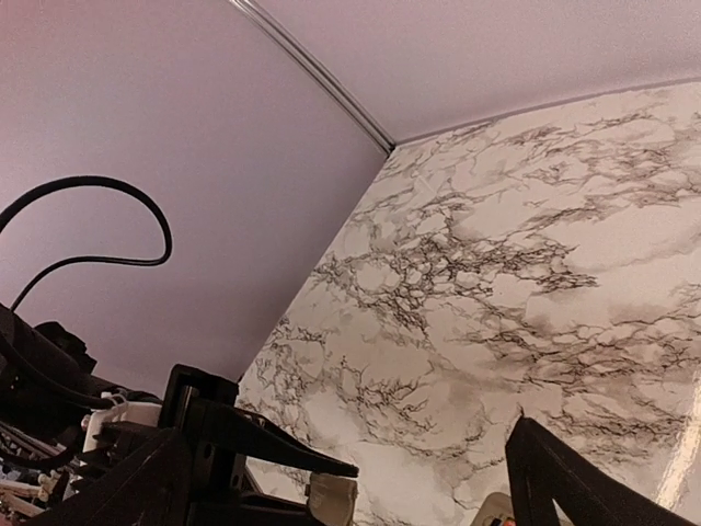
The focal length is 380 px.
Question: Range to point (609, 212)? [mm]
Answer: The depth is 328 mm.

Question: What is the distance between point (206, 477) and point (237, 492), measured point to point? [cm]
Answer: Estimated: 2.4 cm.

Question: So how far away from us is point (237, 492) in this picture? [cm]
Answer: Approximately 17.5 cm.

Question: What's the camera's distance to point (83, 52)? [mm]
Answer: Point (83, 52) sits about 559 mm away.

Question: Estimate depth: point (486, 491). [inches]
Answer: 10.1 in, roughly.

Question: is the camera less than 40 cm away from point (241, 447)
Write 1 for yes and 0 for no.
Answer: 1

